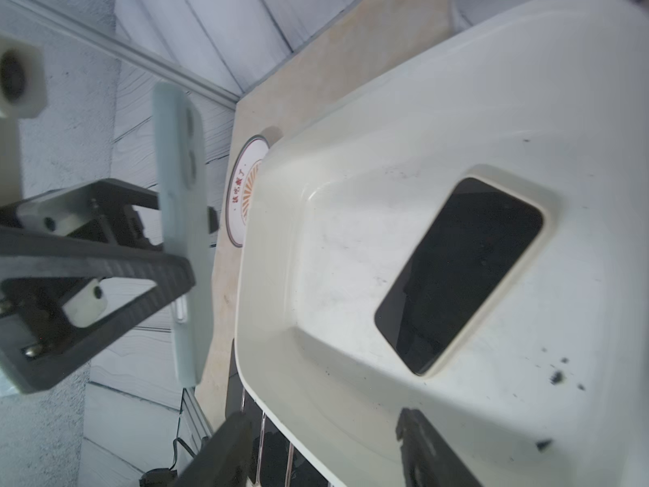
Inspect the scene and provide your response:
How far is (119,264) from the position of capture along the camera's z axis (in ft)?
0.357

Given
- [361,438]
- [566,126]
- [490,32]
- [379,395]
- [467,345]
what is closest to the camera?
[490,32]

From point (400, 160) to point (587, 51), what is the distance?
0.505ft

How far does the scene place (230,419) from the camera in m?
0.079

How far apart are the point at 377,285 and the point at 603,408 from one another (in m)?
0.173

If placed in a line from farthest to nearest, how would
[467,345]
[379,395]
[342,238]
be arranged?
[342,238], [379,395], [467,345]

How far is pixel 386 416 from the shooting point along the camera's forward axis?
0.241 meters

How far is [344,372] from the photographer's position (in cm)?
29.1

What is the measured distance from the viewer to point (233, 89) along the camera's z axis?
673 millimetres

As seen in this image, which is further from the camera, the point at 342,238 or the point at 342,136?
the point at 342,238

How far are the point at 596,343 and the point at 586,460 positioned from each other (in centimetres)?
6.2

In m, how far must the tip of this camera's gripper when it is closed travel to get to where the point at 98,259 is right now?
0.102

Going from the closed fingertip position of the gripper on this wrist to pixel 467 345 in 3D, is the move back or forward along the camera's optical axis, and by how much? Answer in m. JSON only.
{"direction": "forward", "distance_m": 0.108}

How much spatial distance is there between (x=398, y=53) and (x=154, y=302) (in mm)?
320

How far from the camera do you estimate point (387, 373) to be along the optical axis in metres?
0.257

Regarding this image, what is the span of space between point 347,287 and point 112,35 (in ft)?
2.204

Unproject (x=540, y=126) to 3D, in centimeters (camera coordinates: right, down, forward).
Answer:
(14.3, -7.2, 18.3)

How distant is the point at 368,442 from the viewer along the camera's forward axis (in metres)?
0.218

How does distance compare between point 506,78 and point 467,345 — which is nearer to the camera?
point 506,78

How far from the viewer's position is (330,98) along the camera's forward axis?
38.6 centimetres

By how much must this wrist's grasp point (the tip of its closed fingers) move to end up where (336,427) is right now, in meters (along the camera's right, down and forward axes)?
(0.009, 0.097, 0.141)

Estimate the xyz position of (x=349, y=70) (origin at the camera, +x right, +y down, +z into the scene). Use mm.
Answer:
(33, -207, 361)

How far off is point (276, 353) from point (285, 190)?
0.196 m

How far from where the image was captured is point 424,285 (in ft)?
0.753

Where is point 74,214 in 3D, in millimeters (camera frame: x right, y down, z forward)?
(-146, -15, 161)

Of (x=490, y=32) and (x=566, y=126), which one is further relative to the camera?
(x=566, y=126)

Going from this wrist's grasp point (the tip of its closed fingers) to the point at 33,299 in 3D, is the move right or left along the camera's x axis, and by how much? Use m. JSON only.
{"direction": "left", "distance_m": 0.116}
